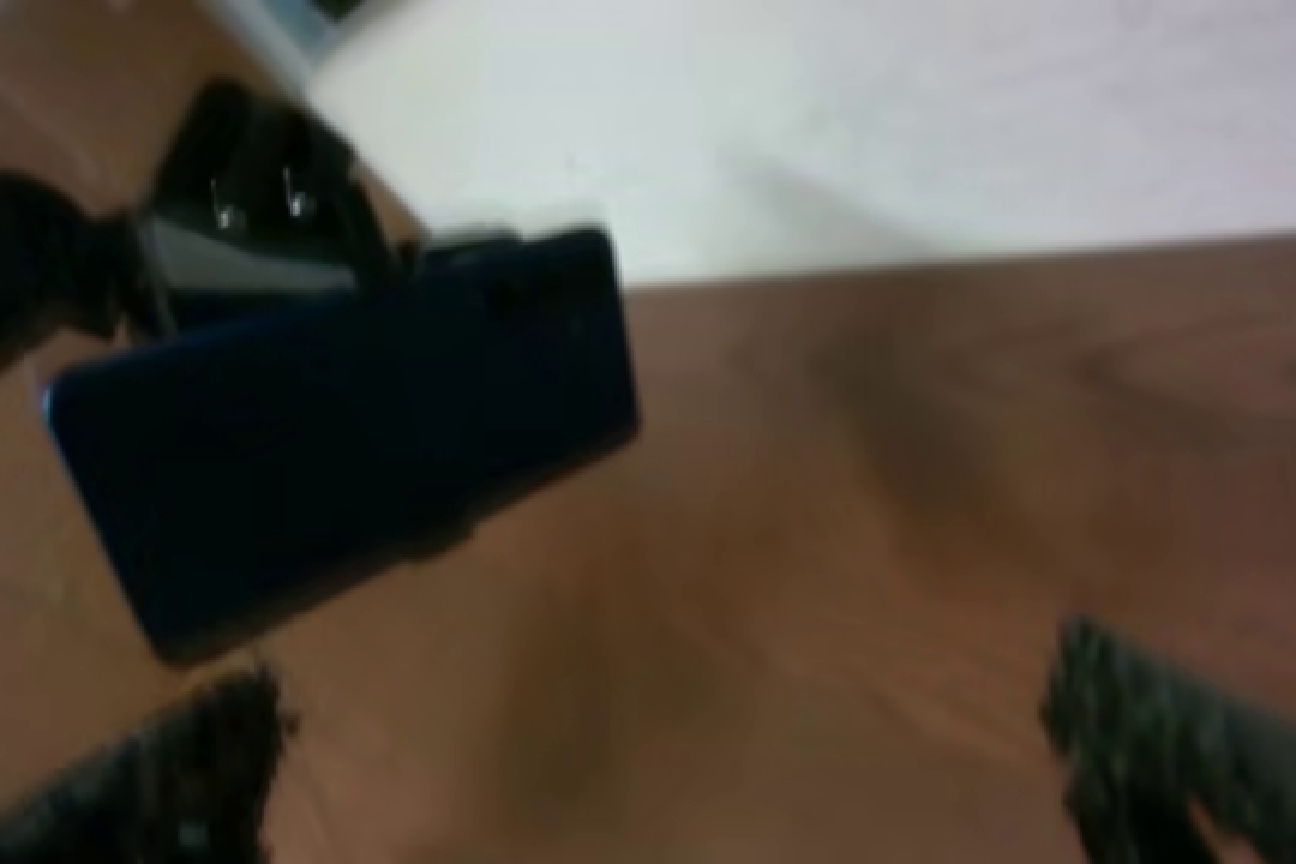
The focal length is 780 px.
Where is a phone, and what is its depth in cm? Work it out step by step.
Position in the image: (294, 445)
Edge pixels: (318, 300), (399, 559)
Size in pixels = √((399 - 318)² + (559 - 300)²) = 271 px
Real size ≈ 7.3 cm
Distance from the camera = focal length · real size / size in pixels = 780 · 7.3 / 271 = 21.0 cm
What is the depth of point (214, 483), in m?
0.187
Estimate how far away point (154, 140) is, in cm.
108.3
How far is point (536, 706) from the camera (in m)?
0.564
